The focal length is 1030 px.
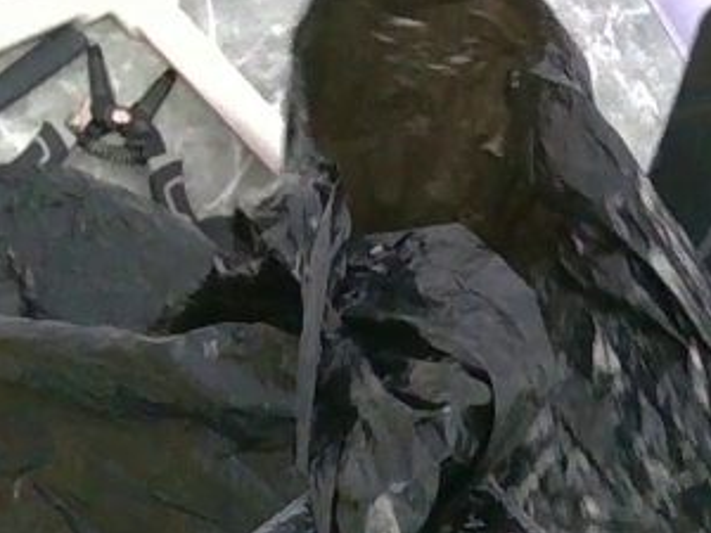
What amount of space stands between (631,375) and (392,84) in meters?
0.065

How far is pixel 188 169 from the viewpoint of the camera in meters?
0.572

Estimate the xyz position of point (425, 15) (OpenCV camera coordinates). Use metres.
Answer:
(0.013, -0.044, 0.181)

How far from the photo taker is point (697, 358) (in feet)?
0.521

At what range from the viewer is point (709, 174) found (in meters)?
0.168

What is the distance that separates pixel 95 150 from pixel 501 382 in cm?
45.9

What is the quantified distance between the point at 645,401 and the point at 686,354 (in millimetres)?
10

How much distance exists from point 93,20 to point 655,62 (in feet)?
1.414

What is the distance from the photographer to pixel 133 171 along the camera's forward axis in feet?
1.831

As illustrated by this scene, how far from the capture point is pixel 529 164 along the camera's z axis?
0.168m

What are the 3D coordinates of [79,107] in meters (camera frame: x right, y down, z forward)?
(-0.143, -0.083, 0.558)

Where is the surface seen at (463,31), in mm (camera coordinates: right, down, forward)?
(19, -41, 179)

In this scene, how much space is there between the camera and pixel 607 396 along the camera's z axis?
0.498ft

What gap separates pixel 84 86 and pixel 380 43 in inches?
16.48

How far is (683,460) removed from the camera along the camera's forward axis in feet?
0.521

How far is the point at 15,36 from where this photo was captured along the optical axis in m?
0.550

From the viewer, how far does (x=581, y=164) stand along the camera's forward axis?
0.545 feet
